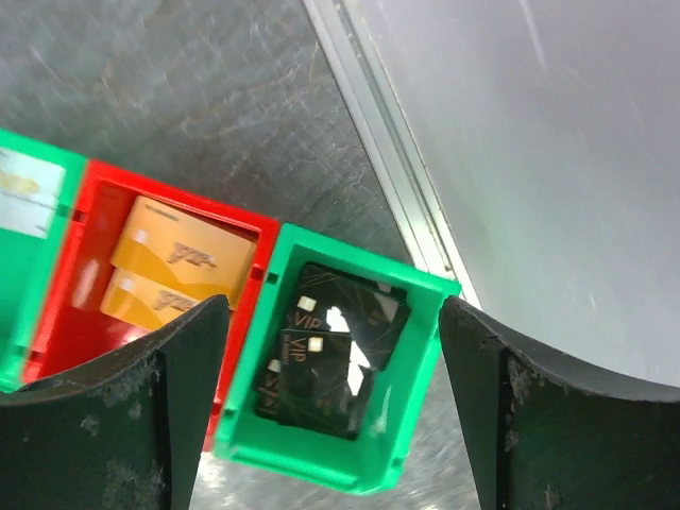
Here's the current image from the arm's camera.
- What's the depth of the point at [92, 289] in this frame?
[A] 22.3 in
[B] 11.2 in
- B
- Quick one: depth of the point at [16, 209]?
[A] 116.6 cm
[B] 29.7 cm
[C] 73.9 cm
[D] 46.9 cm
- B
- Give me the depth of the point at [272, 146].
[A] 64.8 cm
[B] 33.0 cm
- B
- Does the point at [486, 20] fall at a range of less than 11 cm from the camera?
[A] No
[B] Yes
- A
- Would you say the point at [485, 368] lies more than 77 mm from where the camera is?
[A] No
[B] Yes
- B
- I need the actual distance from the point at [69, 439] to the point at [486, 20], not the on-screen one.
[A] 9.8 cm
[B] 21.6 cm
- B
